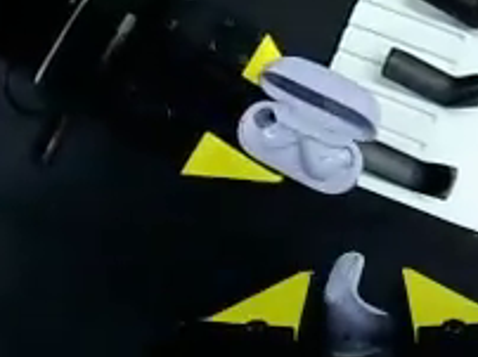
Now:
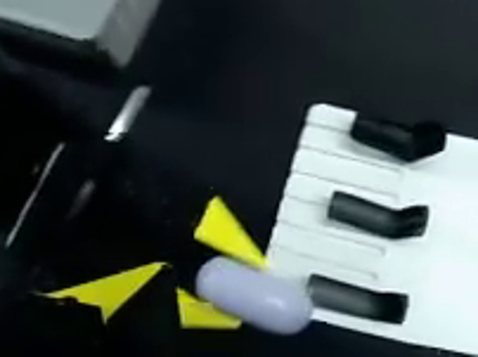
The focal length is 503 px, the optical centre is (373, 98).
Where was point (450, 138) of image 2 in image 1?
out of view
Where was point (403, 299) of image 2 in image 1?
[451, 172]
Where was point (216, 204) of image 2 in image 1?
[266, 46]
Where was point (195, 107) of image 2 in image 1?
out of view
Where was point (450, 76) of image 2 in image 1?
out of view
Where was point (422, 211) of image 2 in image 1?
out of view
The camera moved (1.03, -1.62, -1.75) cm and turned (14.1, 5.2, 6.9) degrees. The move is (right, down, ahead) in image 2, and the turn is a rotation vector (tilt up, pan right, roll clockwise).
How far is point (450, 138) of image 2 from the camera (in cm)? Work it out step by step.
Same point in image 1: out of view, so can't triangulate
Estimated depth ≈ 37.8 cm
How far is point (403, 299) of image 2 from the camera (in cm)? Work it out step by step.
Same point in image 1: (451, 172)
Lens distortion: too large to triangulate
Estimated depth ≈ 28.8 cm
